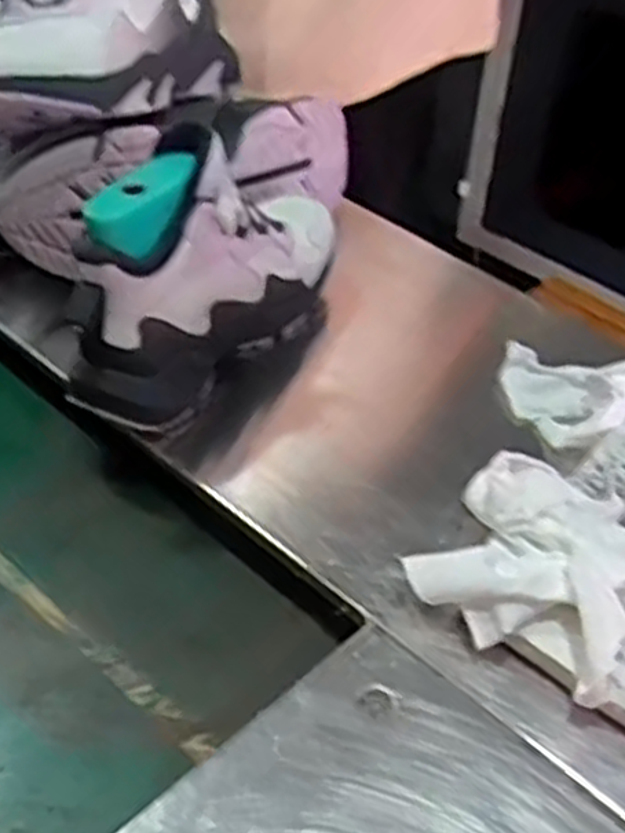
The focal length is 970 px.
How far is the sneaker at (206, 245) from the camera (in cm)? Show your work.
Edge pixels: (191, 109), (189, 417)
Real span across the line of sight ≈ 19.8 cm
Span in the image = √((191 − 189)² + (417 − 109)²) = 308 px
Depth = focal length × real span ÷ span in the image = 970 × 19.8 ÷ 308 = 62.4 cm
